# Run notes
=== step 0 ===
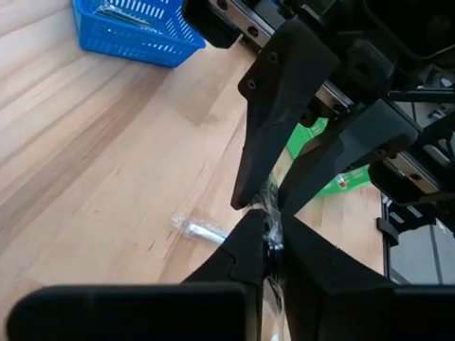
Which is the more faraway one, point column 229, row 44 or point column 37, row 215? point column 37, row 215
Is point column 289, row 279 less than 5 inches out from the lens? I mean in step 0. yes
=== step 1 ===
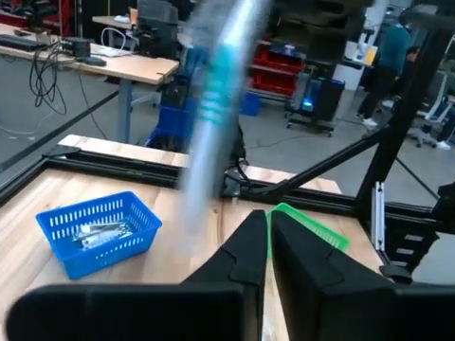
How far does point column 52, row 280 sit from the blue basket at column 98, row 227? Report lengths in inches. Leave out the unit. 4.2
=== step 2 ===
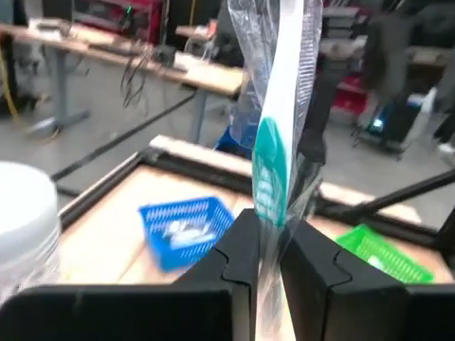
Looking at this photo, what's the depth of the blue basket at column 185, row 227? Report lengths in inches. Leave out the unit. 21.8
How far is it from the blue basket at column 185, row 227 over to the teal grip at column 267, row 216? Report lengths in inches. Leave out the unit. 18.9
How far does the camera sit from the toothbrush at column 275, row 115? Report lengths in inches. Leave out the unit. 3.4
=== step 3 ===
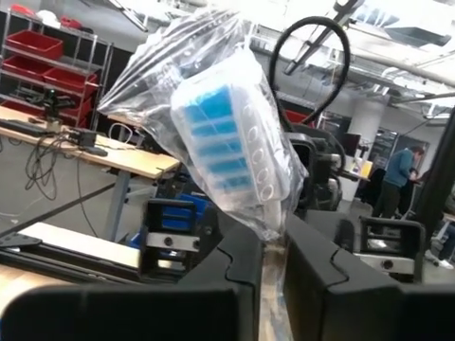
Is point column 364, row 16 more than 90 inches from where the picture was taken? yes
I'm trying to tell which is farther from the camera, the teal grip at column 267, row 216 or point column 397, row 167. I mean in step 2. point column 397, row 167
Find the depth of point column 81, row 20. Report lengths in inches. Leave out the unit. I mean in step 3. 188.6
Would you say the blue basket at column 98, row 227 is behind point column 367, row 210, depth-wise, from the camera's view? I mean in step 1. no
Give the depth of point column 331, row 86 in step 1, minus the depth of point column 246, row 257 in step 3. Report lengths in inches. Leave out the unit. 154.3
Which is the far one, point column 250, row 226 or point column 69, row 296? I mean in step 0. point column 250, row 226
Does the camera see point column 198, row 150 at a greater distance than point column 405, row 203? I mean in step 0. yes
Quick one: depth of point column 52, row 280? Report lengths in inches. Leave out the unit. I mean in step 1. 17.2
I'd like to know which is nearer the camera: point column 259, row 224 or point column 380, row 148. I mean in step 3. point column 259, row 224
